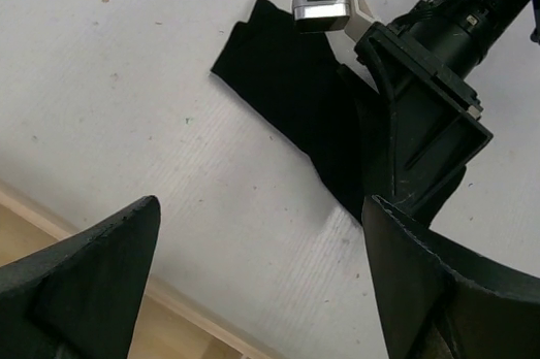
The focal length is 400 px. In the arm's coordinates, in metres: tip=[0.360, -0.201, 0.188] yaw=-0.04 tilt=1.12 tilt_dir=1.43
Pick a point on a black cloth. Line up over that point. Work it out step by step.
Black cloth: pixel (285, 71)
Where the gripper would land: (227, 225)
Gap right in the image ≈ 0.046 m
Gap up in the image ≈ 0.132 m
Image right, in the arm's axes = (cos(yaw), sin(yaw)) = (cos(-0.04), sin(-0.04)) = (0.999, -0.040)
Image up, in the arm's axes = (-sin(yaw), cos(yaw)) = (0.040, 0.999)
Move = gap right × image right + gap up × image up = 0.046 × (0.999, -0.040) + 0.132 × (0.040, 0.999) = (0.051, 0.130) m
Target = tip + move = (0.360, -0.201) + (0.051, 0.130) = (0.411, -0.071) m
Distance to move = √(0.051² + 0.130²) = 0.140 m
Already lined up (within 0.02 m)? 0.140 ≥ 0.02, so no
